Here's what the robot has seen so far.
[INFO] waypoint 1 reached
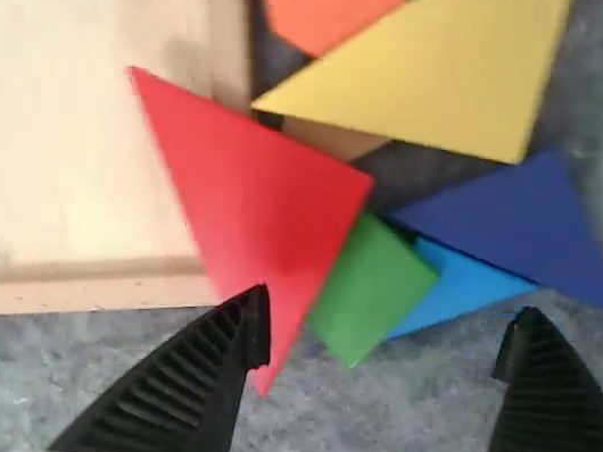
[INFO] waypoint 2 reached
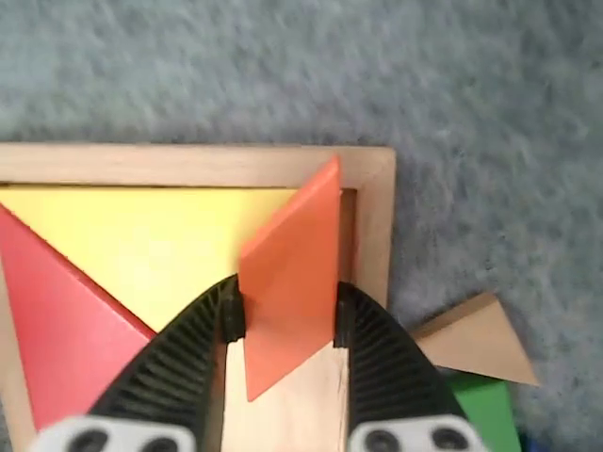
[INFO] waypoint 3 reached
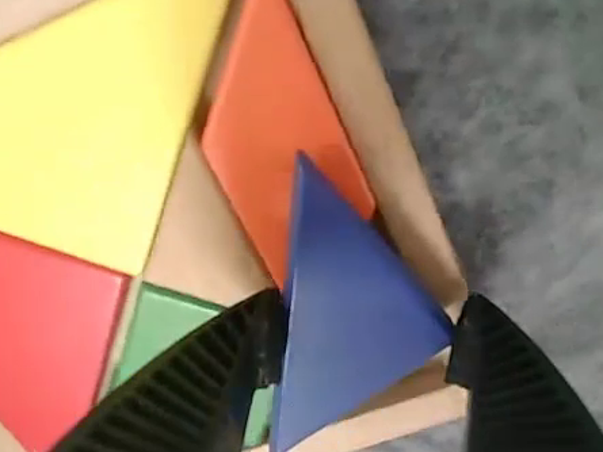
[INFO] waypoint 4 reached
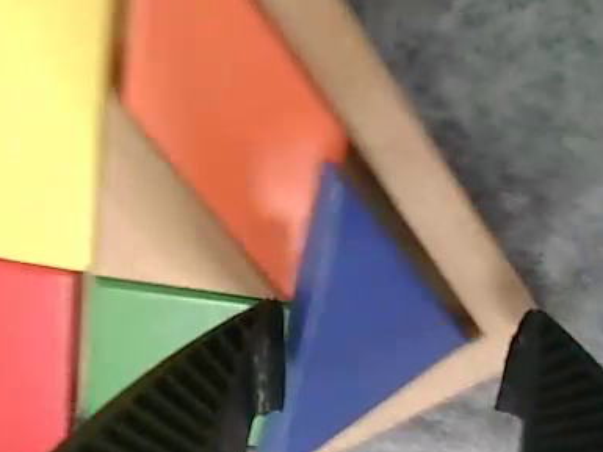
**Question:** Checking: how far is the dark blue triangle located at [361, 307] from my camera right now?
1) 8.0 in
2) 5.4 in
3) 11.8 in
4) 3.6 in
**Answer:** 2) 5.4 in

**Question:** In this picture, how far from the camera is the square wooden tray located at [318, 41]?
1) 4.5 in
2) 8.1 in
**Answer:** 1) 4.5 in

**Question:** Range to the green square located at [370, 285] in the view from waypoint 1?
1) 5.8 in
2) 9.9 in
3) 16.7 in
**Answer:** 1) 5.8 in

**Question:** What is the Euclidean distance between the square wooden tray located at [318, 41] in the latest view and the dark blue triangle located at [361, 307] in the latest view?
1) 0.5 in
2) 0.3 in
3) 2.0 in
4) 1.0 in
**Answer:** 3) 2.0 in

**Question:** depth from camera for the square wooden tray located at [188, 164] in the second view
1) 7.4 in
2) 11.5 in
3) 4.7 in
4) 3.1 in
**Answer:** 3) 4.7 in

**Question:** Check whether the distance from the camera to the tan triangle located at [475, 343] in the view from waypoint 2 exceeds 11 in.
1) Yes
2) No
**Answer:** 2) No

